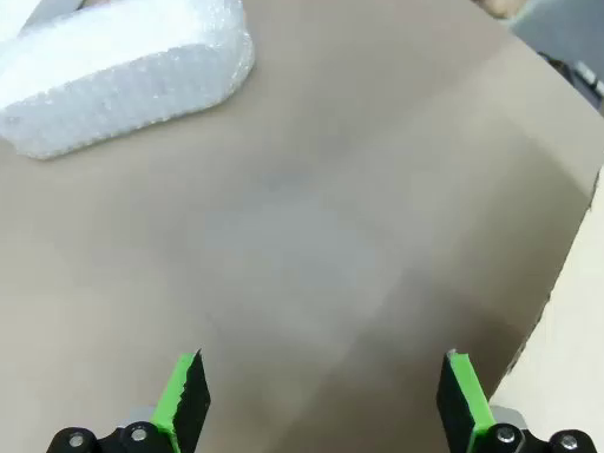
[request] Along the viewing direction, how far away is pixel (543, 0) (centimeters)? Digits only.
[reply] 146.4
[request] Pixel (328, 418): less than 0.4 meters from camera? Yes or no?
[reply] yes
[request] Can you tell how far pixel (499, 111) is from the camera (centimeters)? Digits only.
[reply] 29.4
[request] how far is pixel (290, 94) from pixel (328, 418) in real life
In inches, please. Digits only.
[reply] 8.2
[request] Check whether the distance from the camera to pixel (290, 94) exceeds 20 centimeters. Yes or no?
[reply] yes
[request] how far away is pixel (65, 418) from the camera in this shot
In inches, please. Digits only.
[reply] 8.7
